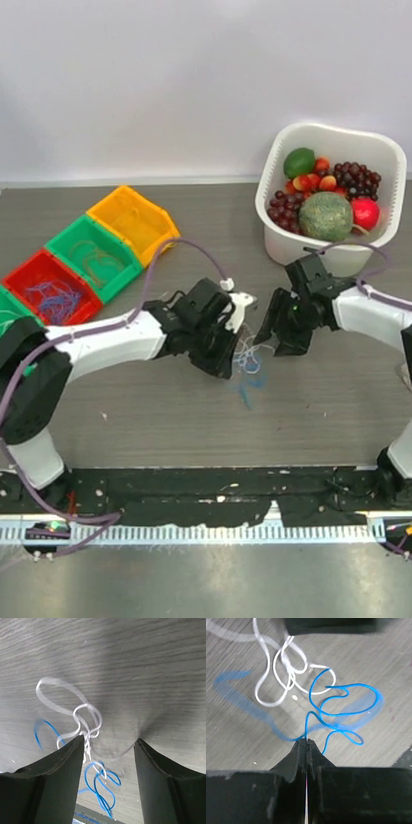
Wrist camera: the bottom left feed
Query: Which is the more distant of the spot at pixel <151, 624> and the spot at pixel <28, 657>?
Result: The spot at pixel <28, 657>
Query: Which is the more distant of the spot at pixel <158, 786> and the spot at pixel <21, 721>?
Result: The spot at pixel <21, 721>
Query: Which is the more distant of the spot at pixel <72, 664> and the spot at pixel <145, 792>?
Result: The spot at pixel <72, 664>
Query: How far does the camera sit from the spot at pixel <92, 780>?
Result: 0.256 meters
